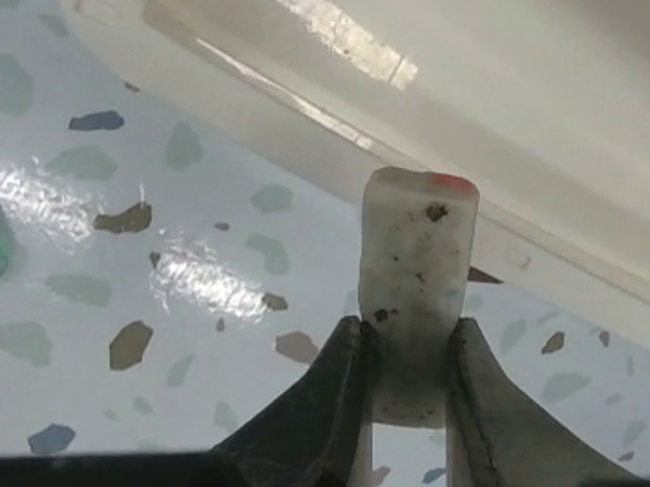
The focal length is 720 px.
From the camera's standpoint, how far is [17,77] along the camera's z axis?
0.760 feet

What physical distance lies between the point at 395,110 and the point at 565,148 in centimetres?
7.3

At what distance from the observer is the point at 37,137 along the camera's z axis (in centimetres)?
23.9

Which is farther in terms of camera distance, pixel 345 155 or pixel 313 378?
pixel 345 155

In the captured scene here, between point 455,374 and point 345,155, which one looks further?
point 345,155

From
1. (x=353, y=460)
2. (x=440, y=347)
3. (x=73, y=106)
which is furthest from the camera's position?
(x=73, y=106)

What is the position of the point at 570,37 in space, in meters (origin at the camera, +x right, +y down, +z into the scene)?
(0.092, -0.078, 0.261)

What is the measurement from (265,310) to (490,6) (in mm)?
138

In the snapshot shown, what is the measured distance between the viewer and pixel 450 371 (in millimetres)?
120

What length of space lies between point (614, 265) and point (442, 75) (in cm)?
11.6

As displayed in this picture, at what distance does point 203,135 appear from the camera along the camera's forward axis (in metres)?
0.248

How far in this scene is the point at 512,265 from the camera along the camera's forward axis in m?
0.201

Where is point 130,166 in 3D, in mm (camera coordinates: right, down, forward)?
(-63, -25, 247)

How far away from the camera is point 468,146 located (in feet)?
0.878

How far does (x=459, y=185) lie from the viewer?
126mm

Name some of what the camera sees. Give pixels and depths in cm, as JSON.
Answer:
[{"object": "open drawer", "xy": [512, 50], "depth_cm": 25.8}]

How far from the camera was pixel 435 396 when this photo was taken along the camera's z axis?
0.136 metres

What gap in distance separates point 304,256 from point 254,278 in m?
0.020
